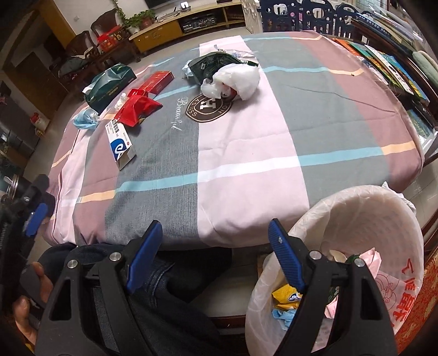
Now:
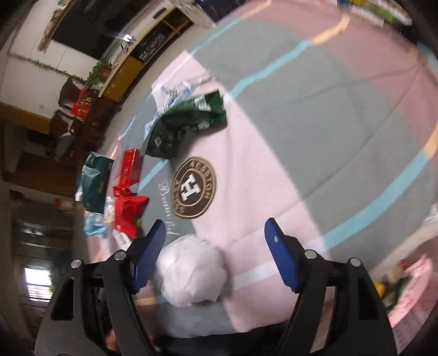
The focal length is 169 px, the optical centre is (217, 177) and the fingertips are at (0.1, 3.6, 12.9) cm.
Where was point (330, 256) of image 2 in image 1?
[301, 172]
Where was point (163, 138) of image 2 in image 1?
[207, 67]
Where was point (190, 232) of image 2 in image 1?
[194, 130]
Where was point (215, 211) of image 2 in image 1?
[224, 121]
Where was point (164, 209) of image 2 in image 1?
[175, 113]
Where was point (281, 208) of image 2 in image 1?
[274, 131]
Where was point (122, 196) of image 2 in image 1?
[138, 96]
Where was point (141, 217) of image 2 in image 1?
[146, 117]
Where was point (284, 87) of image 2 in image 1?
[297, 80]
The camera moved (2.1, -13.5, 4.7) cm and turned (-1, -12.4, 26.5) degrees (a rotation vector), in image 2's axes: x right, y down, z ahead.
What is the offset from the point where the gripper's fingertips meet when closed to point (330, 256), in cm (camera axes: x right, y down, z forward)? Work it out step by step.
In image 1: (301, 172)
Lens distortion: too large to triangulate
Depth by eye ~ 11.3 cm
Right of the camera ~ 10.1 cm
Down from the camera ~ 7.0 cm
From the fingertips = (right, down, depth) - fingertips = (10.1, 7.0, 11.3) - (0.1, 3.6, 12.9) = (10.0, 3.4, -1.6) cm
Would closing now pinch that exact spot? no
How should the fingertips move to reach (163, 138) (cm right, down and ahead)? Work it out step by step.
In image 1: (207, 67)
Lens distortion: too large to triangulate
Depth by eye ~ 22.2 cm
Right of the camera ~ -7.4 cm
Down from the camera ~ -5.4 cm
From the fingertips = (right, down, depth) - fingertips = (-7.4, -5.4, 22.2) - (0.1, 3.6, 12.9) = (-7.5, -9.0, 9.3) cm
Would closing now pinch that exact spot? no
